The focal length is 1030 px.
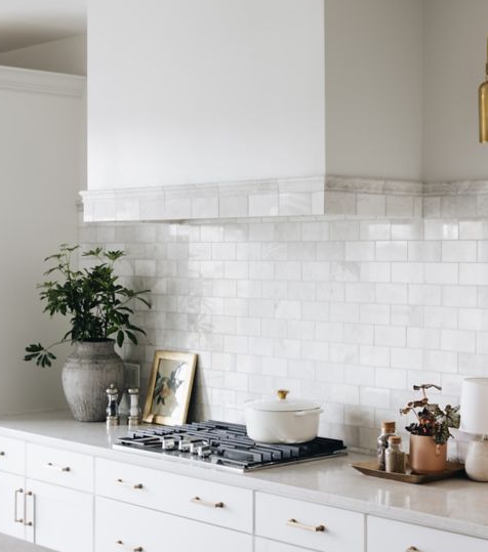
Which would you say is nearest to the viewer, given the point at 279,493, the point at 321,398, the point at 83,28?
the point at 279,493

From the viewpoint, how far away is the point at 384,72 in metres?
3.62

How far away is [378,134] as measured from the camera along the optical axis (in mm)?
3612

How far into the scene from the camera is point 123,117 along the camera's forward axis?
13.7ft

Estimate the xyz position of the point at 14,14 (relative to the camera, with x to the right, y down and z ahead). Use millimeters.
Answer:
(-1023, -1168, 4622)

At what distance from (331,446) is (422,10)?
163cm

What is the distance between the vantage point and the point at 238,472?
11.4ft

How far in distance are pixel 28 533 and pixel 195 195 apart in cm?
167

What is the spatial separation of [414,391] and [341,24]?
132 centimetres

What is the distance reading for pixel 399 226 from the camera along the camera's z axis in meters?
3.78

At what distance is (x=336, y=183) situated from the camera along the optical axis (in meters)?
3.47

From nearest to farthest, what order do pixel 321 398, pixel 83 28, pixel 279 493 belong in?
pixel 279 493
pixel 321 398
pixel 83 28

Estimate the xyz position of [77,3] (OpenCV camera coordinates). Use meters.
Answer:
(-0.72, -1.17, 4.45)

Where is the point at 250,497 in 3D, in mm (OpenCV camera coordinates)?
(22, 736, 3422)

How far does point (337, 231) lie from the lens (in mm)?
3969

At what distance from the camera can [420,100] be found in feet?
12.3

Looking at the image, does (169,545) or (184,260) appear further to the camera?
(184,260)

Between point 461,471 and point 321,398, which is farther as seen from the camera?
point 321,398

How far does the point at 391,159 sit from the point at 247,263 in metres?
0.89

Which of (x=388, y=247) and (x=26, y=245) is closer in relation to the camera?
(x=388, y=247)

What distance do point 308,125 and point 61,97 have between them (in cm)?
190

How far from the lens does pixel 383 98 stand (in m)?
3.63

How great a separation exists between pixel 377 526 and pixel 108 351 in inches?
75.0
